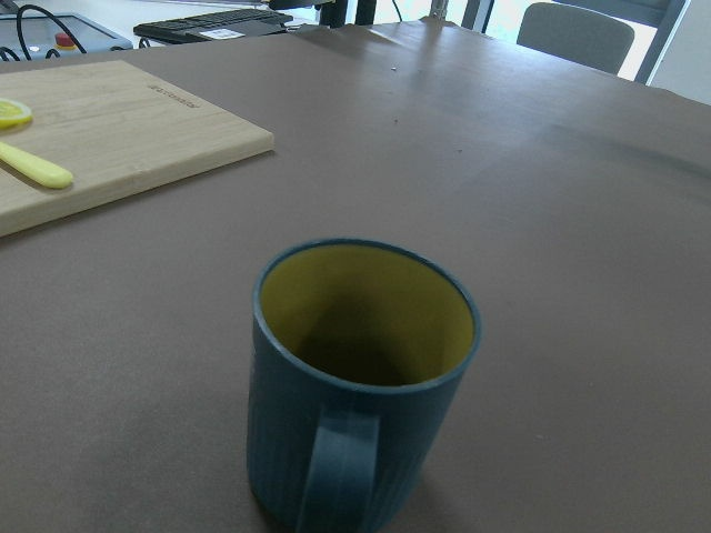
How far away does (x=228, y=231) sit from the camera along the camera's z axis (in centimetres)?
37.5

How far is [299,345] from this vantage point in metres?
0.23

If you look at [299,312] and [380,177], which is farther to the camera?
[380,177]

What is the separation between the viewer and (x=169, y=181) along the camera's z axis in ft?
1.35

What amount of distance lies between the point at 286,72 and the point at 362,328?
577 millimetres

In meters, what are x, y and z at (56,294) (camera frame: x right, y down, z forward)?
(-0.170, 0.014, 0.293)

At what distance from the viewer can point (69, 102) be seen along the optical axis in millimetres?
466

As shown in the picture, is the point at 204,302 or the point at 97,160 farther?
the point at 97,160

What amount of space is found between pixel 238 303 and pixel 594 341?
0.24 metres

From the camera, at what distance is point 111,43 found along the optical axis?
0.91 m

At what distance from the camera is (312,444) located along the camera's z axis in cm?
16.5

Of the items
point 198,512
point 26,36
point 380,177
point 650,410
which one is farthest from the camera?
point 26,36

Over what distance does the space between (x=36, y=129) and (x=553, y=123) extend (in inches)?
25.58

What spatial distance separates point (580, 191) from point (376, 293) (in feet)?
1.39

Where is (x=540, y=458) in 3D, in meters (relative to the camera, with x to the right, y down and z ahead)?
(0.093, 0.095, 0.261)

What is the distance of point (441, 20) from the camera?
4.323 feet

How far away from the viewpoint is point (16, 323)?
270mm

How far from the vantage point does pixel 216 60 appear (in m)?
0.70

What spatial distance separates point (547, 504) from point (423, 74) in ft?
2.43

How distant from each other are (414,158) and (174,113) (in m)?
0.24

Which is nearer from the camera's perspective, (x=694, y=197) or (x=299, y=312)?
(x=299, y=312)

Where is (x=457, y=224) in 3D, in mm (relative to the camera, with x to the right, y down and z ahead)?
(88, -39, 448)

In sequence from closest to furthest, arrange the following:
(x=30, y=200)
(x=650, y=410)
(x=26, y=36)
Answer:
(x=650, y=410)
(x=30, y=200)
(x=26, y=36)
